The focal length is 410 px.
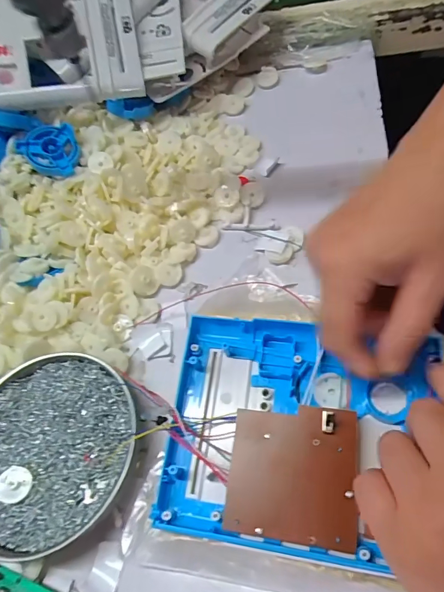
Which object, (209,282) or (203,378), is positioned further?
(209,282)

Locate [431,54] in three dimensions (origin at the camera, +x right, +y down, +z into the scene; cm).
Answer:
(24.5, -28.2, 48.0)

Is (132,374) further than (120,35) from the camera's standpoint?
No

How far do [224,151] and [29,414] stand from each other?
0.297 m

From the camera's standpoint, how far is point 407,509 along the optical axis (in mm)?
182

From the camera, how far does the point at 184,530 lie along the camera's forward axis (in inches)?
9.22

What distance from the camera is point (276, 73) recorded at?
1.477ft

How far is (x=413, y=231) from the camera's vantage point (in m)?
0.195

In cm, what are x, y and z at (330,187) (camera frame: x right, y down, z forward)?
(10.1, -10.1, 37.9)

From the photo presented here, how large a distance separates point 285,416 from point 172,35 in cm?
37.2

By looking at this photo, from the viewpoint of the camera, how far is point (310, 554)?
0.221m

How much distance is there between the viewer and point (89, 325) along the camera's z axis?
0.346 m

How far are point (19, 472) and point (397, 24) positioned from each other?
0.568 meters

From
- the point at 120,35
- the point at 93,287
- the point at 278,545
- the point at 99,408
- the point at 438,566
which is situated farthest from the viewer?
the point at 120,35

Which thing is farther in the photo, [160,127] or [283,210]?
[160,127]

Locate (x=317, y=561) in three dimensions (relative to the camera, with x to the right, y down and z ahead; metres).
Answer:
(0.051, 0.142, 0.219)

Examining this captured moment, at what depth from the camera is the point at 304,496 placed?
236mm

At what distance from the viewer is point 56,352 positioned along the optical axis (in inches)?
12.96

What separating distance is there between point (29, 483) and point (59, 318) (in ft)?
0.412

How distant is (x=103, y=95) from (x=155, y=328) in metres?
0.232

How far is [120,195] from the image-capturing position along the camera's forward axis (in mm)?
377

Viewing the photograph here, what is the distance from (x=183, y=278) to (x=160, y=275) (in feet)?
0.066

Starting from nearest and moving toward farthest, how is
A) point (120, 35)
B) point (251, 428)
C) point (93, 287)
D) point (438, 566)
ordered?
point (438, 566)
point (251, 428)
point (93, 287)
point (120, 35)
